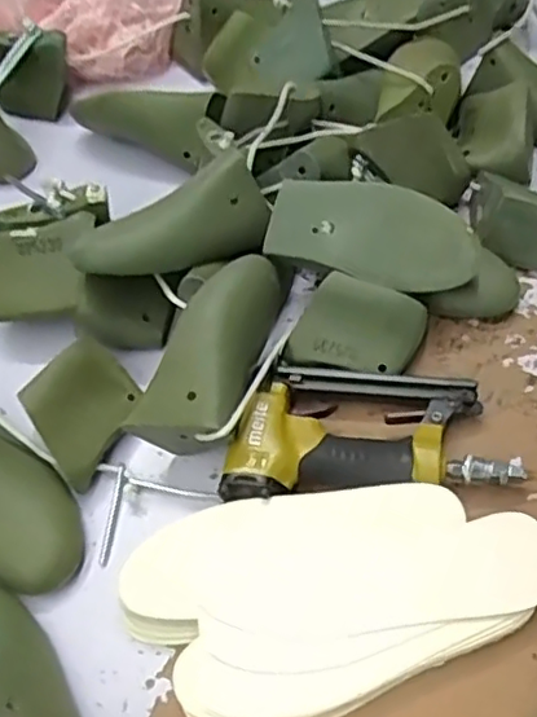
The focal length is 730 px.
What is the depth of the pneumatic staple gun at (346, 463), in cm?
59.5
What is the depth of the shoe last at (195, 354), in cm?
58.4
